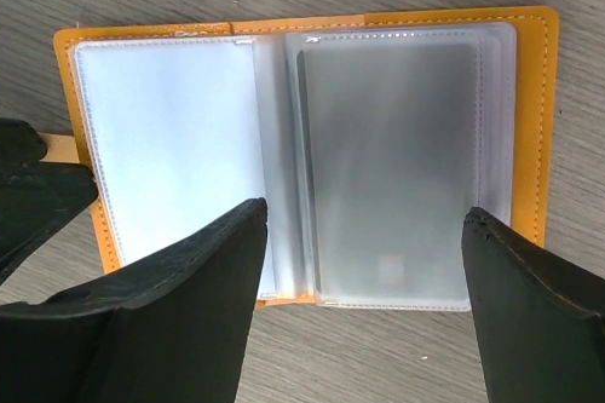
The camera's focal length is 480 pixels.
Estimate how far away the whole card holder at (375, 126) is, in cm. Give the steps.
True size ≈ 15.6 cm
Edge pixels: (95, 176), (547, 156)
Size in the image = √((547 - 95)² + (176 - 156)²) = 452 px
Depth = focal length · true size / size in the image = 480 · 15.6 / 452 = 16.6 cm
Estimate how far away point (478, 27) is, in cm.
14.2
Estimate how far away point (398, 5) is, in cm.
15.0
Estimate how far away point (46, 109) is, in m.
0.178
